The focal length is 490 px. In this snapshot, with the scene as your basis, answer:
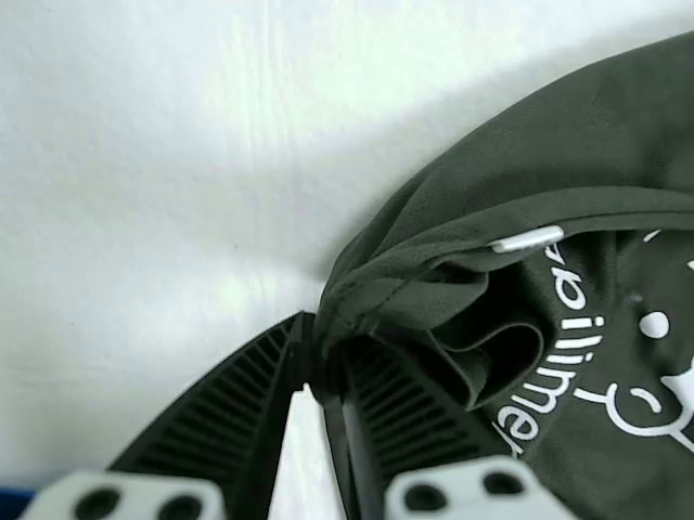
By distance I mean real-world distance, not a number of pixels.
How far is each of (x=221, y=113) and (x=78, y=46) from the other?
0.058 metres

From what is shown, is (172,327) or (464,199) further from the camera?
(172,327)

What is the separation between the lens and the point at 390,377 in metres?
0.105

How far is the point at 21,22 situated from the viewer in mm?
180

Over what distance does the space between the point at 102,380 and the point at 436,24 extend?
0.620 feet

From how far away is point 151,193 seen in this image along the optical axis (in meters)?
0.188

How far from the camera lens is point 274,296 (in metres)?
0.191

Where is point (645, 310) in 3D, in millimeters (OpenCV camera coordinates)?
(106, 18, 175)

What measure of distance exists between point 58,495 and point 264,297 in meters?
0.124

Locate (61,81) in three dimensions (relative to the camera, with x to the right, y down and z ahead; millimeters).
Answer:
(-106, -66, 183)

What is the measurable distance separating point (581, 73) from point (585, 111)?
0.013 m

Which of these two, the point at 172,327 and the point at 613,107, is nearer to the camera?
the point at 613,107

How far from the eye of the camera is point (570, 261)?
0.167 m

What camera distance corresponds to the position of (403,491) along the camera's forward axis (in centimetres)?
7.3

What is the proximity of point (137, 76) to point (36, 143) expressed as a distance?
48mm

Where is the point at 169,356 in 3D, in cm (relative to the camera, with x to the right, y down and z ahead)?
(-7.2, 3.9, 19.9)

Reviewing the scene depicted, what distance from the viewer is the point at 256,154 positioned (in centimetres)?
18.2

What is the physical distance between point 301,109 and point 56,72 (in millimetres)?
93

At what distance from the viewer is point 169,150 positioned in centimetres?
18.4

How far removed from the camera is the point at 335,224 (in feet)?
0.605
